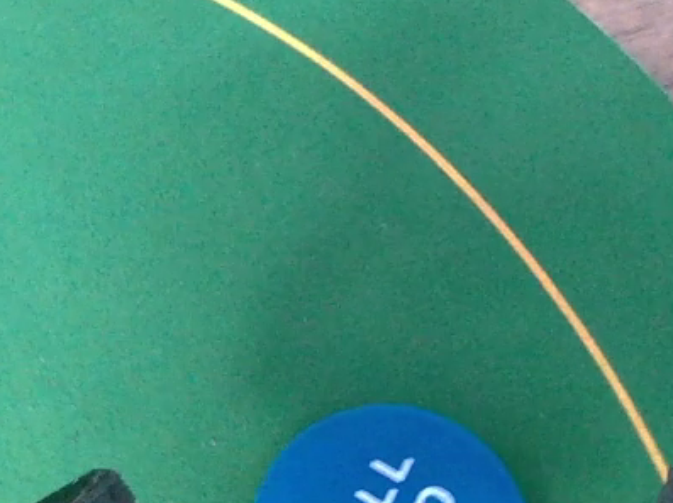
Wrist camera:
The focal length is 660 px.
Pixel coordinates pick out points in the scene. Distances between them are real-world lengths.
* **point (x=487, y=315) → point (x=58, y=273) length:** 3in
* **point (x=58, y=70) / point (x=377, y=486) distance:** 4in
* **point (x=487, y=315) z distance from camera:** 4in
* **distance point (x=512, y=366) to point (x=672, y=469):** 1in
